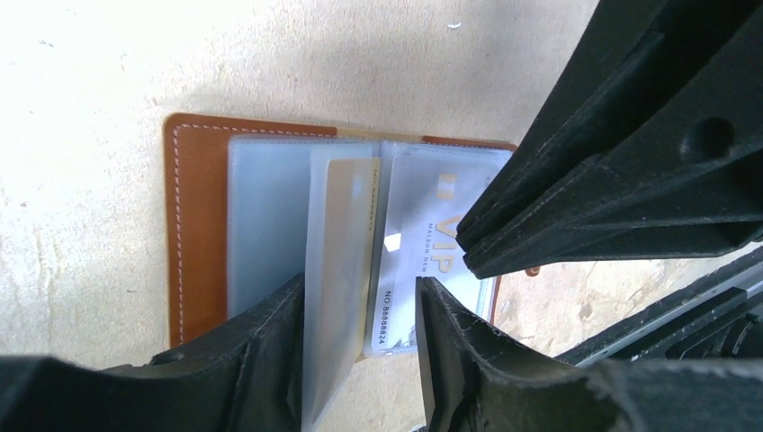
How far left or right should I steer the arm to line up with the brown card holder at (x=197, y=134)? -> left 50 millimetres
